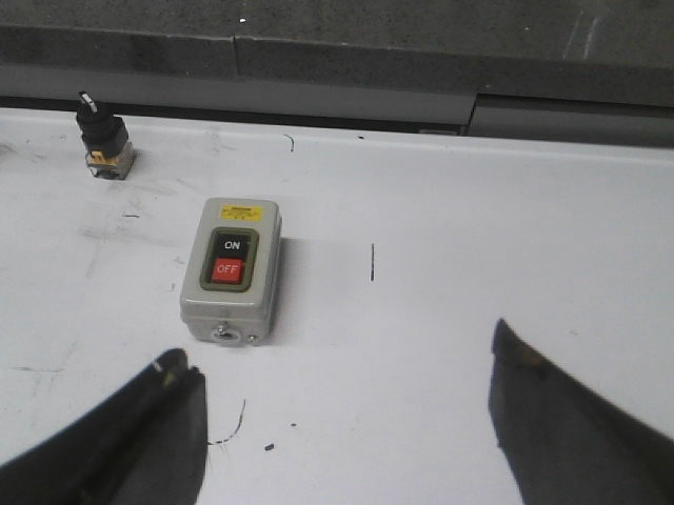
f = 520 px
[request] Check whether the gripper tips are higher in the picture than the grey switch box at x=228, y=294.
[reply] No.
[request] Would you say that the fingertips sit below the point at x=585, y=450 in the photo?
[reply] No.
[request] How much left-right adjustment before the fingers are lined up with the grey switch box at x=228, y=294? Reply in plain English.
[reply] To line the gripper up with the grey switch box, it needs to move 0.073 metres to the left.
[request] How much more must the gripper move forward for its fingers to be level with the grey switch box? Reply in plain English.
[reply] In the gripper's forward direction, the gap from the tips to the grey switch box measures 0.203 metres.
